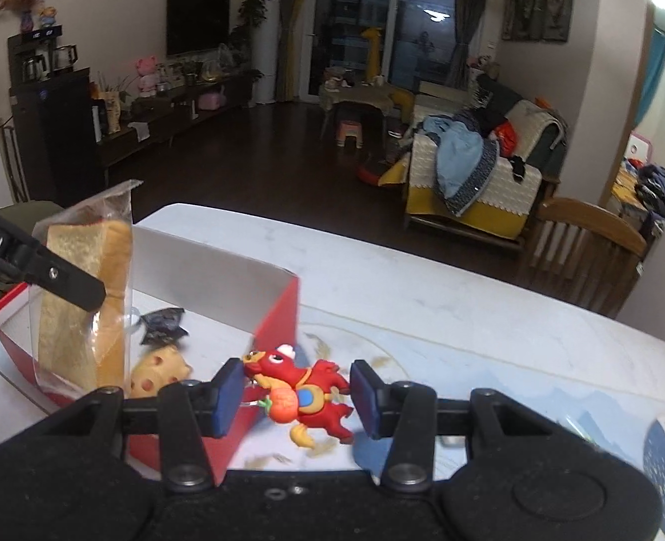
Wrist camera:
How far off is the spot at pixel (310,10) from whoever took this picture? That's 3.89 meters.
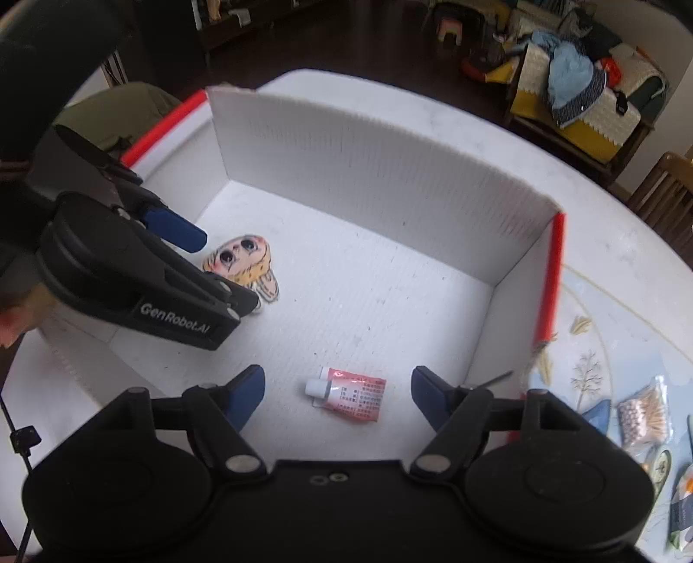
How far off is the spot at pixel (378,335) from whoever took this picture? That's 0.24 meters.
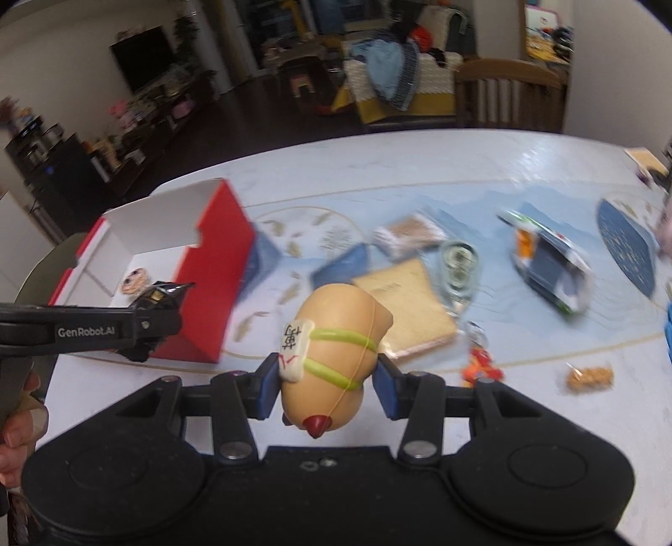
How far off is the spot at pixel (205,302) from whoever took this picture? That's 0.32 meters.
